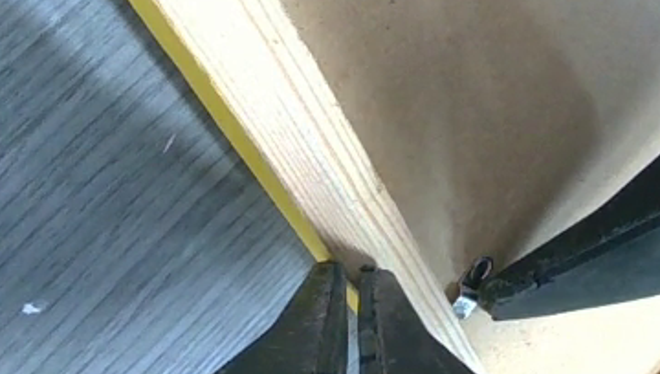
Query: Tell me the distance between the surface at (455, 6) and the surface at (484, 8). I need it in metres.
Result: 0.008
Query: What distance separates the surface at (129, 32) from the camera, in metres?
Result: 0.122
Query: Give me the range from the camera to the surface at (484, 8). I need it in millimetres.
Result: 151
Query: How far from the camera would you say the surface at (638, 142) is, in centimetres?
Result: 20.0
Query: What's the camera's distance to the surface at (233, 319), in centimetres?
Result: 16.2
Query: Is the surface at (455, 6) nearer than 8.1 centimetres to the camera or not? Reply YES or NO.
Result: NO
